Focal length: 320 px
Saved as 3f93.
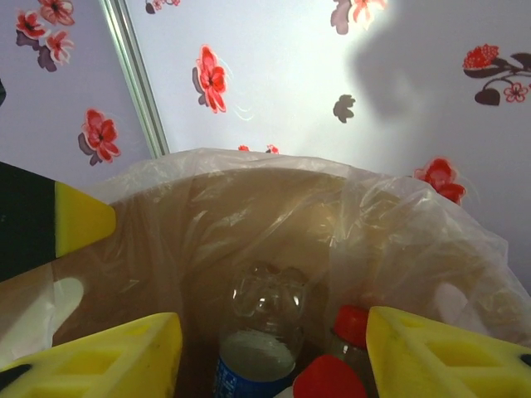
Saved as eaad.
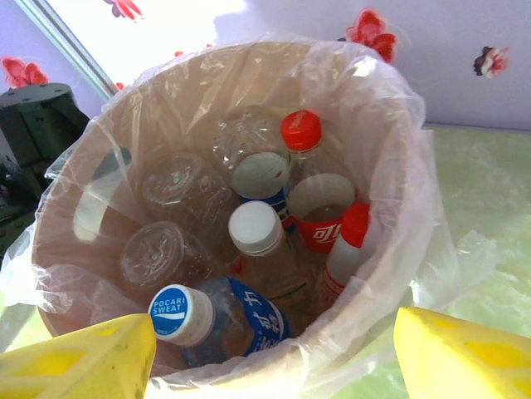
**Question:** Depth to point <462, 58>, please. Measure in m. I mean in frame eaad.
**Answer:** 0.420

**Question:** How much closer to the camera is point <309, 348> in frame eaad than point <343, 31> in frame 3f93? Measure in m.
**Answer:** 0.291

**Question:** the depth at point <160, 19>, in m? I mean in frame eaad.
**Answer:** 0.550

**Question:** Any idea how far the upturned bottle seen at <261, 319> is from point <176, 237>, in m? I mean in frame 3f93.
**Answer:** 0.086

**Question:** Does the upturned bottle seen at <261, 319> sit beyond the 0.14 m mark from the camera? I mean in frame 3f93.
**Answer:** Yes

